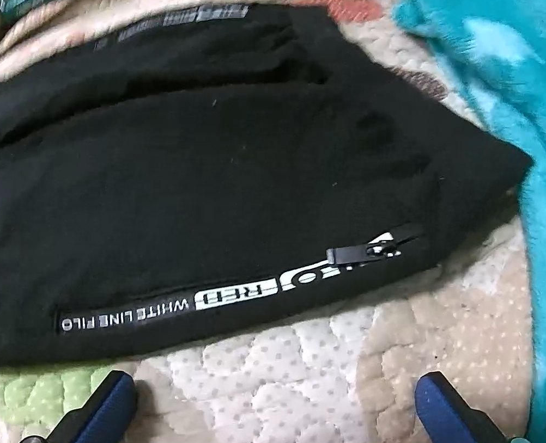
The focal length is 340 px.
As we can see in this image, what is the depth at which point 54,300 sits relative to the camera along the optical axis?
11.4 cm

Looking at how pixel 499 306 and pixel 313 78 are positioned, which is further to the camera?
pixel 313 78

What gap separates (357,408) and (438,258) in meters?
0.062

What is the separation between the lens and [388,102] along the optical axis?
0.172 metres

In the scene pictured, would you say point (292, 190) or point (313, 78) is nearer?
point (292, 190)

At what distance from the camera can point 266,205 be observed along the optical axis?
140 millimetres

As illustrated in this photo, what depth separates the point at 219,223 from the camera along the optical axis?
0.444ft

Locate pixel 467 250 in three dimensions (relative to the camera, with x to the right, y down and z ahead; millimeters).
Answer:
(83, 10, 126)

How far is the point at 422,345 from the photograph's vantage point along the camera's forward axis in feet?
0.350

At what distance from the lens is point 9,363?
9.7 cm

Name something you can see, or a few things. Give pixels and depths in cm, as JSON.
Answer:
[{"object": "pants", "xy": [171, 205], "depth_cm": 14.1}]

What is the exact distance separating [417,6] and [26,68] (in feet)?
1.264

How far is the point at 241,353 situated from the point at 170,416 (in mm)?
33

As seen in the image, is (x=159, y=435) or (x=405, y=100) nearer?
(x=159, y=435)

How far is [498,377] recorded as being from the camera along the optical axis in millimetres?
92

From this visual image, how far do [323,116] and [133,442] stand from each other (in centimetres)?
16.9

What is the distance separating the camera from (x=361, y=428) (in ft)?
0.292

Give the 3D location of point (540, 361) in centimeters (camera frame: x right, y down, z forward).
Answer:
(10.0, 4.7, 8.7)
